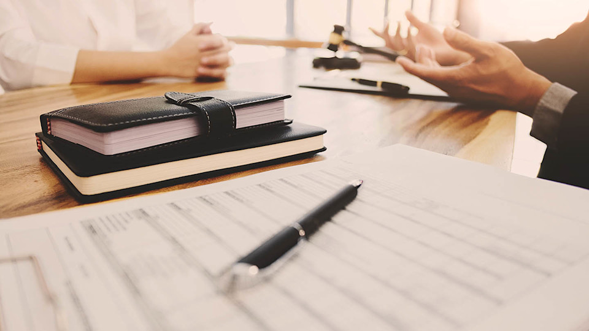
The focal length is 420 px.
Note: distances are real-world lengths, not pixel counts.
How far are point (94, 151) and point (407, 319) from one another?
0.32 m

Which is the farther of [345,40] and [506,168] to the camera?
[345,40]

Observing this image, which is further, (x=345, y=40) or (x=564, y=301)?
(x=345, y=40)

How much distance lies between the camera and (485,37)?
3.26 m

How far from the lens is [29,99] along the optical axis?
0.85m

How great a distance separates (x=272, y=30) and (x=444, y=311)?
3925 mm

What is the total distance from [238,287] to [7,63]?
42.8 inches

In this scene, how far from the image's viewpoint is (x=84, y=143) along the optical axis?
15.9 inches

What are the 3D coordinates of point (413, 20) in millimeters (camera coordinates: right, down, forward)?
(324, -394, 1141)

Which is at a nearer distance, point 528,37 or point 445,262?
point 445,262

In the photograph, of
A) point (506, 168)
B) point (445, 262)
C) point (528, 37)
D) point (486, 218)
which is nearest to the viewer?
point (445, 262)

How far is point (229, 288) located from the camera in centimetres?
23

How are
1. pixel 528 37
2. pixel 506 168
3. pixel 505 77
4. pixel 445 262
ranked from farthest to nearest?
pixel 528 37 > pixel 505 77 > pixel 506 168 > pixel 445 262

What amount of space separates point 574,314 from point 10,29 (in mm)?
1266

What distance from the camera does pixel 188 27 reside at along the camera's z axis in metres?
1.69

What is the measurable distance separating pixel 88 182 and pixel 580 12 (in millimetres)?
3435

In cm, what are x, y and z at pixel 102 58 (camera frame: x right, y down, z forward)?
(-47, -26, 103)

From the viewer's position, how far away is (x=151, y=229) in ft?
0.99

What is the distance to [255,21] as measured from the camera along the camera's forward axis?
395cm

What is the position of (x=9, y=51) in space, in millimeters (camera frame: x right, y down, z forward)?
(-694, -279, 1022)

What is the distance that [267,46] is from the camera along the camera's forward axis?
221cm

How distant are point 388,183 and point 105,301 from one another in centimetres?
26

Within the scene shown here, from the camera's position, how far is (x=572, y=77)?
1074 mm
